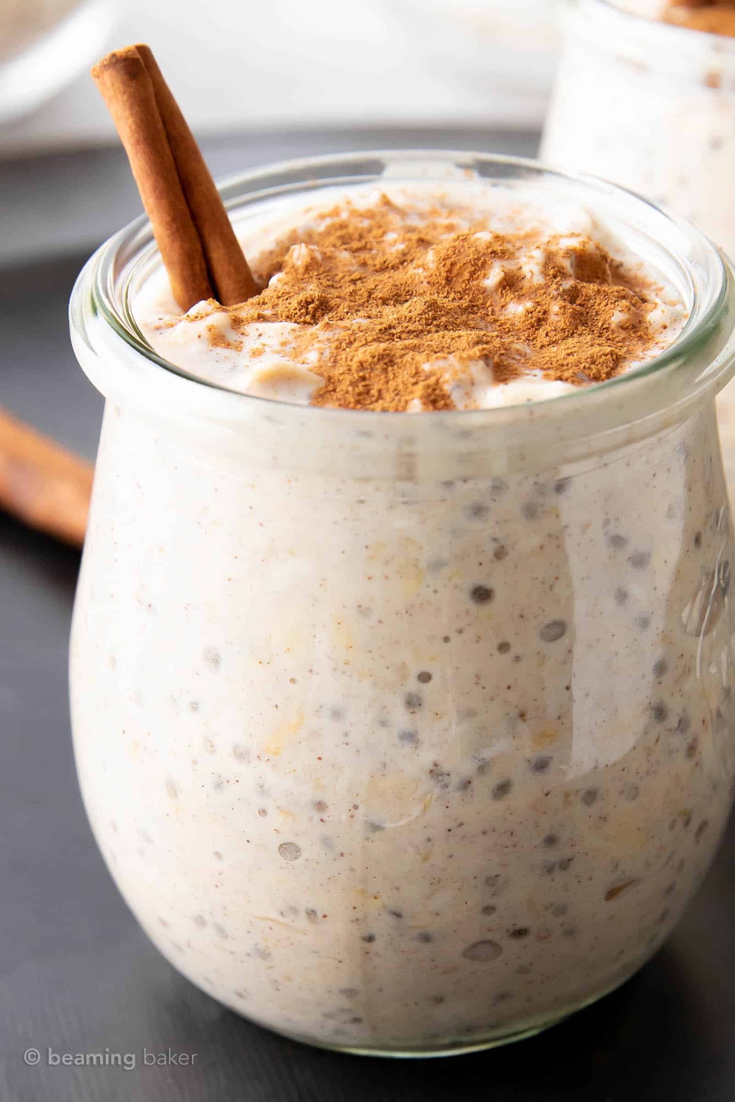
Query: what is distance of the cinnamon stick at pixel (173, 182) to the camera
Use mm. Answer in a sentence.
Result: The cinnamon stick at pixel (173, 182) is at a depth of 207 mm.
